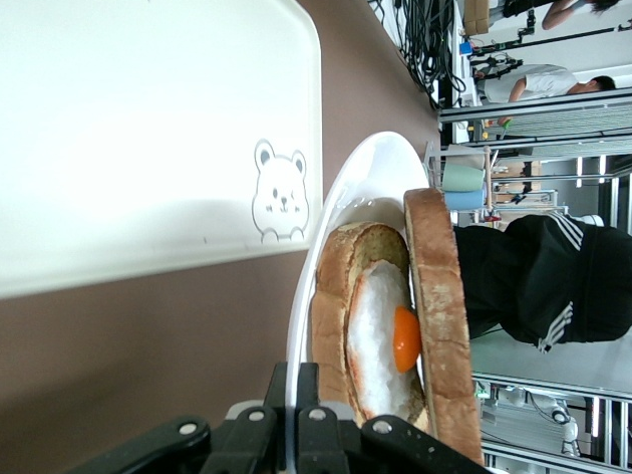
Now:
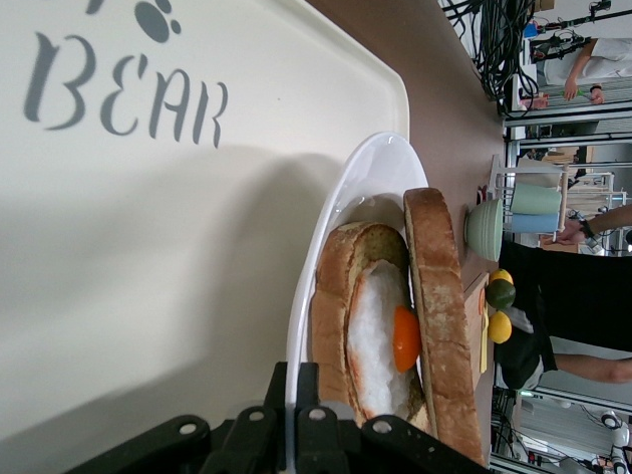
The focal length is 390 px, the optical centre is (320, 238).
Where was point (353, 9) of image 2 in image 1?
out of view
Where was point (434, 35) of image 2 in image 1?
[351, 7]
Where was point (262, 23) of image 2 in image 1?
out of view
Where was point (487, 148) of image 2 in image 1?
[420, 134]
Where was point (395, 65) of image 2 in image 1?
[309, 14]
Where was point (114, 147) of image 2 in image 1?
out of view
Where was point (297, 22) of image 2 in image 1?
out of view
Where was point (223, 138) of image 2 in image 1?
out of view
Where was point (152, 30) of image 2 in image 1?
out of view
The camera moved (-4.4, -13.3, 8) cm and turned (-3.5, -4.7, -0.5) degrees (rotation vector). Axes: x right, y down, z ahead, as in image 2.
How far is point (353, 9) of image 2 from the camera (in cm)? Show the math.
Same point in image 1: out of view, so can't triangulate
Depth by eye ≈ 28.2 cm
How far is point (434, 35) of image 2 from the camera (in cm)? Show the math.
Same point in image 1: (351, 7)
Lens distortion: small
Corrected for the turn = (351, 7) rotated by (3.5, 4.7, 0.5) degrees = (388, -29)
Disparity in y = -29 - 35 = -64 px
Pixels from centre = -29 - 238 = -267 px
Depth = (focal length · move down - pixels from centre · move ahead) / disparity = (390 · (-13.3) - (-267) · 8) / (-64) = (-5187 - (-2136)) / (-64) = -3051 / (-64) = 47.7 cm
